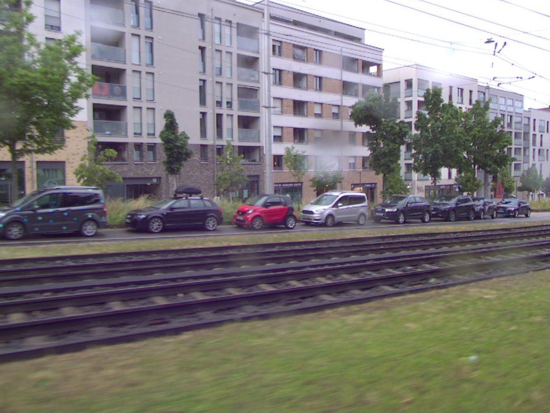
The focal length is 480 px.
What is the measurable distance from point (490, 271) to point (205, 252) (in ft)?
22.0

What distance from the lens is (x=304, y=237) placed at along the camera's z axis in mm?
14571

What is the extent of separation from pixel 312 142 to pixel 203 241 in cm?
4298

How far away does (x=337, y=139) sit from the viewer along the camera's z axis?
2281 inches

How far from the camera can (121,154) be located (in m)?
39.2

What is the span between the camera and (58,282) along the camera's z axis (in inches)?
313

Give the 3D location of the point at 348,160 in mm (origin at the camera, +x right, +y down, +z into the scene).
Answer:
(9027, -5468, 60046)

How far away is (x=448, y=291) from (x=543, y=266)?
10.0 feet

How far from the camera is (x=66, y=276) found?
8.11m

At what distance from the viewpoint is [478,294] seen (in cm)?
684

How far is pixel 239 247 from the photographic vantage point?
1302 cm

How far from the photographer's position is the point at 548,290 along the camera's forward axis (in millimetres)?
6905

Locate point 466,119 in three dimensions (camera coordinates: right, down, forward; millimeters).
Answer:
(15753, -6914, 40876)

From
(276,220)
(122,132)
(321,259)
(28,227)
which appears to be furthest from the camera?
(122,132)

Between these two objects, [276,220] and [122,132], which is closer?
[276,220]

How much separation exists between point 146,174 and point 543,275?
117ft

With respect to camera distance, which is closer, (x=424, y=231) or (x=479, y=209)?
(x=424, y=231)

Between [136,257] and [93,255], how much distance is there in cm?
97

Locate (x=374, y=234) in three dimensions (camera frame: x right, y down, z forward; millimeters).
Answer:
(3327, 887, 16524)

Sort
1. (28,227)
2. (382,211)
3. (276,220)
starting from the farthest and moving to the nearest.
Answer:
(382,211) > (276,220) > (28,227)

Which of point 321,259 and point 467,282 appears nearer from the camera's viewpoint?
point 467,282

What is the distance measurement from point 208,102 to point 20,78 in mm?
29176

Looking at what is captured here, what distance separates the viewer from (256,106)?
48.8 m
